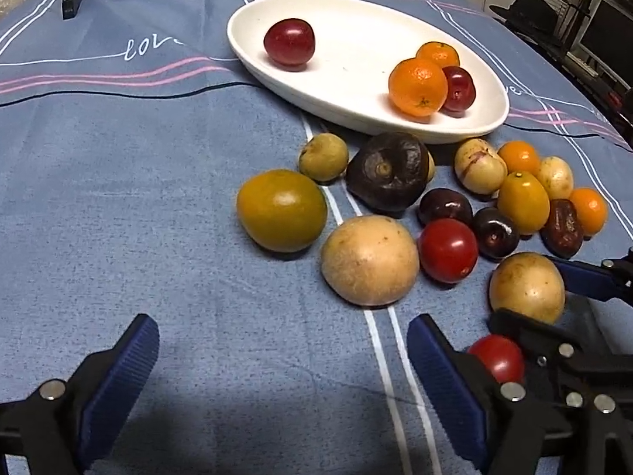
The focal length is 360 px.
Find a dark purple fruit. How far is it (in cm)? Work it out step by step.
Position in the image: (390, 179)
Opposite edges: (361, 147), (420, 196)
Span in pixels = sqrt((420 - 361)^2 + (196 - 147)^2) = 77 px
Physical span: about 4.3 cm
Distance from the camera = focal length * physical span / span in pixels = 360 * 4.3 / 77 = 20.1 cm
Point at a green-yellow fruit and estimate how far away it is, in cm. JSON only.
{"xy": [282, 210], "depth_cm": 15.4}
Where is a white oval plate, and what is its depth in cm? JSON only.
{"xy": [358, 24], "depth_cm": 35.3}
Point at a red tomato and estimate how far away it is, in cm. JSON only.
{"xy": [498, 358], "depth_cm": 12.5}
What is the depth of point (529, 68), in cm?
40.2
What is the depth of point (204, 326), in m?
0.144
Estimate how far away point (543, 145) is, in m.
0.279
